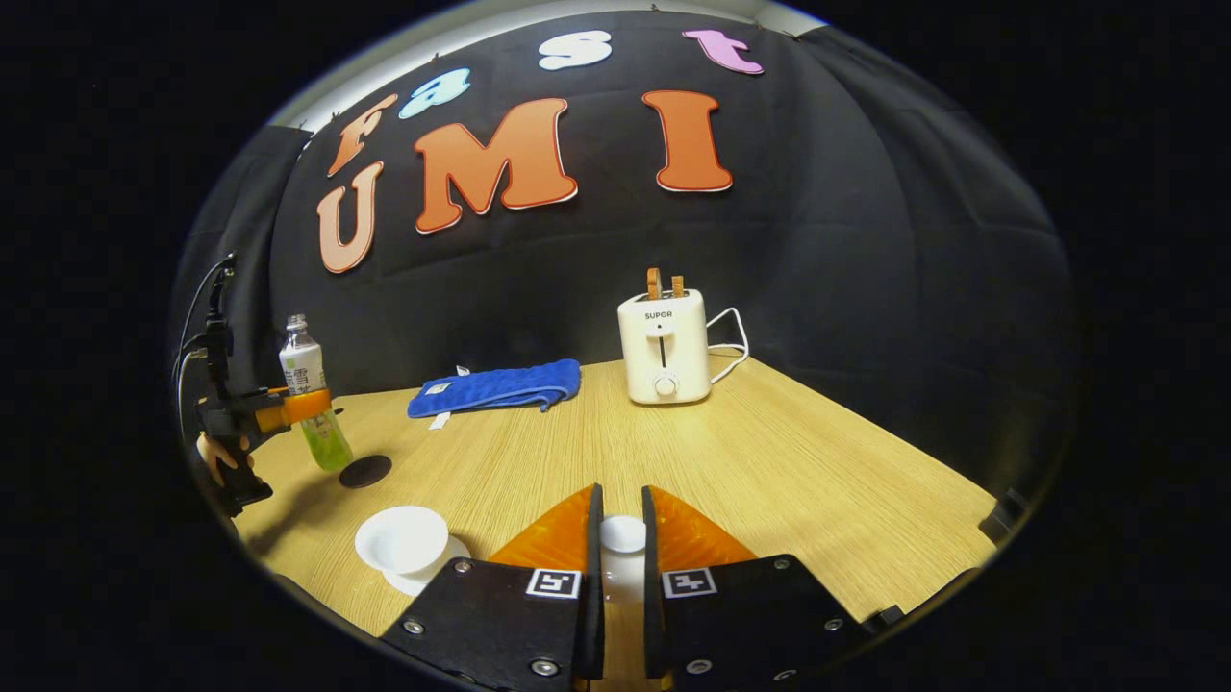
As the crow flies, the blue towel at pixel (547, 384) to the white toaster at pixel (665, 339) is 23.4 cm.
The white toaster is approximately 12.1 cm in width.
